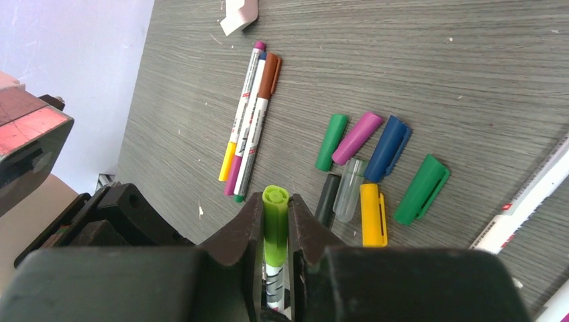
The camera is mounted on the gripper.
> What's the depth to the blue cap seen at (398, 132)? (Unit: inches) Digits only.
7
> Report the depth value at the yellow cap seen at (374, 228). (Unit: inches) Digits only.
7
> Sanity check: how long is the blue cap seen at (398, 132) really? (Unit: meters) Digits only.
0.04
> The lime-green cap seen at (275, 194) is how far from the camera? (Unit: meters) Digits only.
0.13
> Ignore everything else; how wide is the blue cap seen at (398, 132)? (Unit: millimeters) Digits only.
15
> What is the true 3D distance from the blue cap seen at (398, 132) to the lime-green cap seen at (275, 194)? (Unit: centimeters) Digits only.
9
